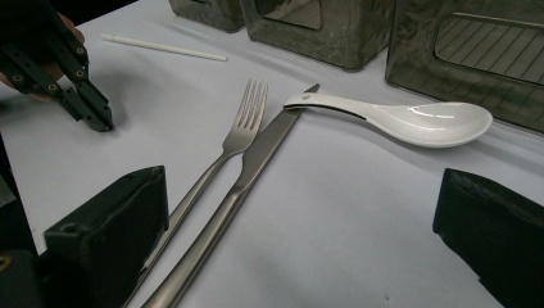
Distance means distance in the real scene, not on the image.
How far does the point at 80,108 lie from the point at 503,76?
30.7 centimetres

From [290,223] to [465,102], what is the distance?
0.145 m

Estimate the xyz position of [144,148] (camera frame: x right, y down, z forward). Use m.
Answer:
(-0.105, -0.005, 0.230)

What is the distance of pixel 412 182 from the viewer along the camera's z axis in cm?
16.2

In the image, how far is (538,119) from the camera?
0.163 metres

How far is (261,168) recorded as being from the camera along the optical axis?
18.7 cm

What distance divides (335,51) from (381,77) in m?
0.045

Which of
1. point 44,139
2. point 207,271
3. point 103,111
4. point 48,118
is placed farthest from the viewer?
point 48,118

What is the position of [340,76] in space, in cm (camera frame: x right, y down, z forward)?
(6.0, -6.8, 24.4)

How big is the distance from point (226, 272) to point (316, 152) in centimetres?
9.5

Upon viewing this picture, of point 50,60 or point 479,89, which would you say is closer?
point 479,89

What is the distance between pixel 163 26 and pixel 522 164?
44.0 centimetres

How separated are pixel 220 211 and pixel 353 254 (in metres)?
0.080

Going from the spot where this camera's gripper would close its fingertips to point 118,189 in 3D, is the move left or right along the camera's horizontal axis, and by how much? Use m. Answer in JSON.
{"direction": "left", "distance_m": 0.049}

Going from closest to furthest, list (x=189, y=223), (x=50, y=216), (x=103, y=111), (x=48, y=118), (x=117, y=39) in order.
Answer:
(x=189, y=223)
(x=50, y=216)
(x=103, y=111)
(x=48, y=118)
(x=117, y=39)

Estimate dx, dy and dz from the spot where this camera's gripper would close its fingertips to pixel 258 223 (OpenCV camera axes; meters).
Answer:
(-0.016, 0.034, 0.051)

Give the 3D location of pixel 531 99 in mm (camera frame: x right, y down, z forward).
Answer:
(148, -31, 158)

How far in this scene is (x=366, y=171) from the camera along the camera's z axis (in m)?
0.173

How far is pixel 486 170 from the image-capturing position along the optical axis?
6.26 inches

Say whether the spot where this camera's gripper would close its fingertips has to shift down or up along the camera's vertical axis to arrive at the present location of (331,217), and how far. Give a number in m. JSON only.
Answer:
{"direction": "down", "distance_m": 0.029}

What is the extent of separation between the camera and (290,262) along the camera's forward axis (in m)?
0.145

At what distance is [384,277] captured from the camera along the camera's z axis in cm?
13.1

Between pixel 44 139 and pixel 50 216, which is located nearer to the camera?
pixel 50 216

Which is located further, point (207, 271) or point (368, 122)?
point (368, 122)

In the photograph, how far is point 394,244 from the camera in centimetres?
14.1

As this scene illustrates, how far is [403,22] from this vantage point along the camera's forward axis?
18.5 cm

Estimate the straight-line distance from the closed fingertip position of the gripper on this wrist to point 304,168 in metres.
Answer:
0.073
